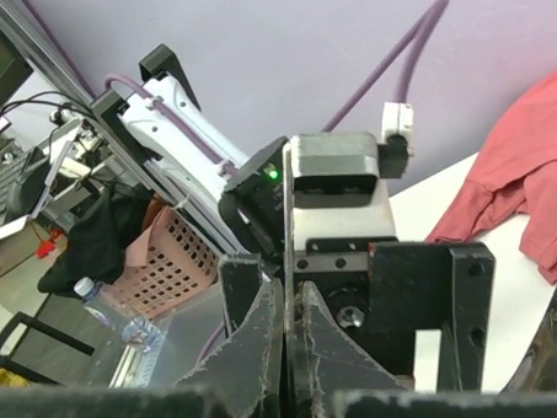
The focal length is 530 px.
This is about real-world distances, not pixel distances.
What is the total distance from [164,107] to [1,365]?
4.870ft

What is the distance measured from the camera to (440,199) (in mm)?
783

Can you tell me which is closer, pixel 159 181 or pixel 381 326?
pixel 381 326

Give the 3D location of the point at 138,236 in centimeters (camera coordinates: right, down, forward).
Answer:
(-25.3, 5.1, 96.9)

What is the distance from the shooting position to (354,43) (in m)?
0.775

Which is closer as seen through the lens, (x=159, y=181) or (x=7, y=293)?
(x=159, y=181)

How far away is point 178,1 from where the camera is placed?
2.540 ft

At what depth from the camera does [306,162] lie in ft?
0.813

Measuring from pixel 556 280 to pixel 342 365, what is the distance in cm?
54.0

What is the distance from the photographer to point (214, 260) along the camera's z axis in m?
1.026

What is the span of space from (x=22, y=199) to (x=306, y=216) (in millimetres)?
628

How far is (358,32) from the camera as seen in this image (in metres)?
0.765

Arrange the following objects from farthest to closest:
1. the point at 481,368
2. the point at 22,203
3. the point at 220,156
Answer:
the point at 22,203, the point at 220,156, the point at 481,368

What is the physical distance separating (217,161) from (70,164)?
0.554 meters

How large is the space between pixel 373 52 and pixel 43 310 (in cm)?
409.9

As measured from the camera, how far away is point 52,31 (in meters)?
0.822

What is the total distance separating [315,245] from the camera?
27.9 cm

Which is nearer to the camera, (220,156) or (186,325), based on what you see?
(220,156)

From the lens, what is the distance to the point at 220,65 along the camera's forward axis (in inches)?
32.25

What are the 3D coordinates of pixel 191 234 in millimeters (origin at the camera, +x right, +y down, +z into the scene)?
(-162, 48, 1001)

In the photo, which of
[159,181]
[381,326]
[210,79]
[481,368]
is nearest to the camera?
[481,368]

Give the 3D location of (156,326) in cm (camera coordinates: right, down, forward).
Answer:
(-23.8, 23.1, 104.0)

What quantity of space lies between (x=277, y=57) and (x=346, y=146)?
58.6 centimetres
